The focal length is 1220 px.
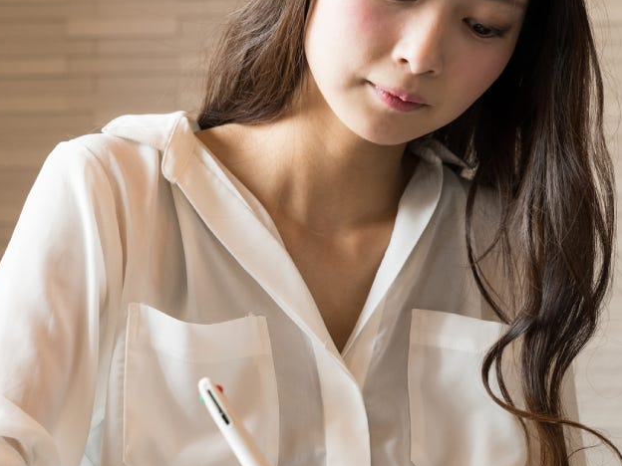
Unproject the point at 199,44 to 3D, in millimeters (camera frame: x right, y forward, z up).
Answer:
(-200, 2209, 340)

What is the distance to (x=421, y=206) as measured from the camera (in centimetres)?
133

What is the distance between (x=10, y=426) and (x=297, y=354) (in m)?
0.33

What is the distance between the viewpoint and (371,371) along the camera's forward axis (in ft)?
4.02

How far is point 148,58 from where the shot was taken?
222cm

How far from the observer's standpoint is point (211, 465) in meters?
1.13

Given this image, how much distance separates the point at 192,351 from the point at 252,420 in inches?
3.4

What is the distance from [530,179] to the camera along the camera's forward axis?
1293 mm

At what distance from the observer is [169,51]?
2219 mm

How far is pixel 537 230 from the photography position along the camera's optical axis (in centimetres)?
127

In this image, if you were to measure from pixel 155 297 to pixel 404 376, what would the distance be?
0.27 metres

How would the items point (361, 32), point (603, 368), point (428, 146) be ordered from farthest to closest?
point (603, 368) > point (428, 146) > point (361, 32)

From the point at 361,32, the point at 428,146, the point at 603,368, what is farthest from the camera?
the point at 603,368

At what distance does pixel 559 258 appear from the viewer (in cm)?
124

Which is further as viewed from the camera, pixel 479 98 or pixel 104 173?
pixel 479 98

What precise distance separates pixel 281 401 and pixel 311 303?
3.9 inches

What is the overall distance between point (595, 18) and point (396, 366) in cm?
109

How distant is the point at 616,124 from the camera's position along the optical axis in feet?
6.89

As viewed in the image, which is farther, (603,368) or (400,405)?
(603,368)

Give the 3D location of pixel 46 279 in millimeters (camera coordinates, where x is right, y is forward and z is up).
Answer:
(-227, 1053, -40)

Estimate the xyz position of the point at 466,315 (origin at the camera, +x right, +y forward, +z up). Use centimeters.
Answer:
(17, 131, -9)

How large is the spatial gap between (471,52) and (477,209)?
0.26m

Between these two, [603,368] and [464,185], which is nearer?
[464,185]
